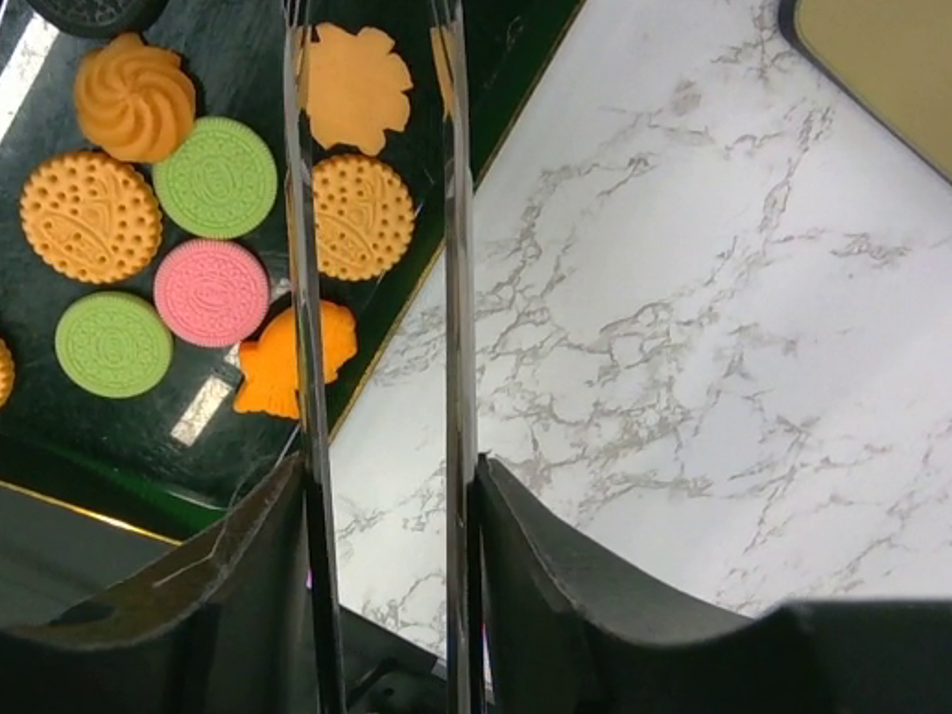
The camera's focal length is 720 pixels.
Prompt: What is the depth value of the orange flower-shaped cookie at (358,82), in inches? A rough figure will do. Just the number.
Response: 10

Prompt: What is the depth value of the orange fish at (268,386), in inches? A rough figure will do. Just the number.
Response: 12

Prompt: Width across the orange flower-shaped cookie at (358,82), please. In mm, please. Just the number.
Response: 35

